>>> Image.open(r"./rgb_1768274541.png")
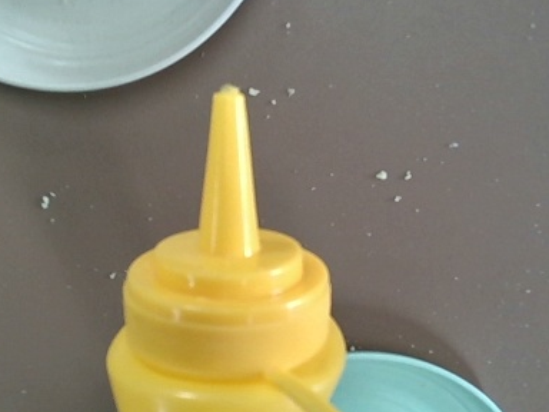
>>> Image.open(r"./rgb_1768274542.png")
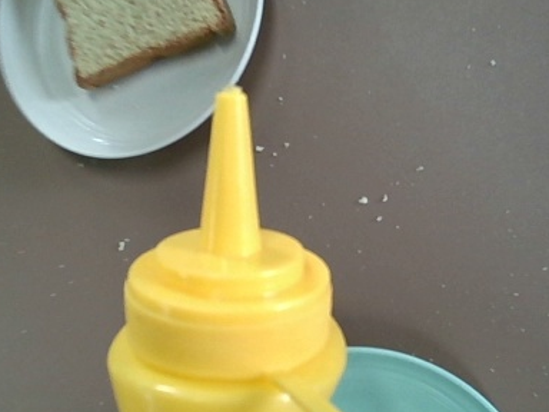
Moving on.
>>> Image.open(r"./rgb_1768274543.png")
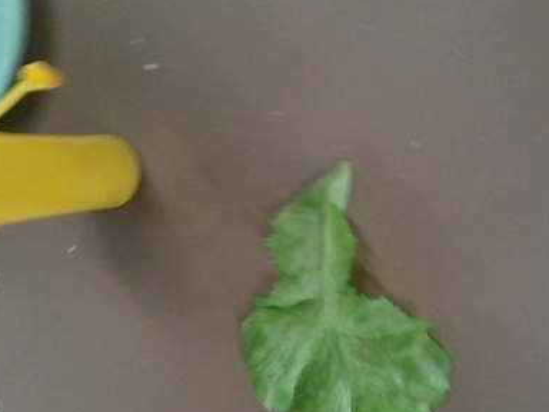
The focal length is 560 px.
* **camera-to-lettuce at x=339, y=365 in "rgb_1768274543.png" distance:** 0.325 m
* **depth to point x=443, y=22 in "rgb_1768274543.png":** 0.296 m
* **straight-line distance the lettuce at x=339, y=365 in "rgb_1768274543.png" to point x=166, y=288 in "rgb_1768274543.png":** 0.125 m
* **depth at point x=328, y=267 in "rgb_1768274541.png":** 0.291 m
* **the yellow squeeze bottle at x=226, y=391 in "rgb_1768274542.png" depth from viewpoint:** 0.084 m
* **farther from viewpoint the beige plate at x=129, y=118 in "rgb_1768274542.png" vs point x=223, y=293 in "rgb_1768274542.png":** the beige plate at x=129, y=118 in "rgb_1768274542.png"
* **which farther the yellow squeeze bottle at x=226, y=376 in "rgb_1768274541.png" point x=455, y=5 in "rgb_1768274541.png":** point x=455, y=5 in "rgb_1768274541.png"
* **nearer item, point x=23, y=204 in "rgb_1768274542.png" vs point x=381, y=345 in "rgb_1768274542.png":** point x=381, y=345 in "rgb_1768274542.png"
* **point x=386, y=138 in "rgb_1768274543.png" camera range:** 0.311 m
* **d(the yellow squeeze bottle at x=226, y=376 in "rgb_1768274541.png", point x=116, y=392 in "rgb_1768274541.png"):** 0.020 m
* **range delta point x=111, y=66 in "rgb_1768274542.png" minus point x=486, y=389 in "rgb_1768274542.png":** 0.069 m
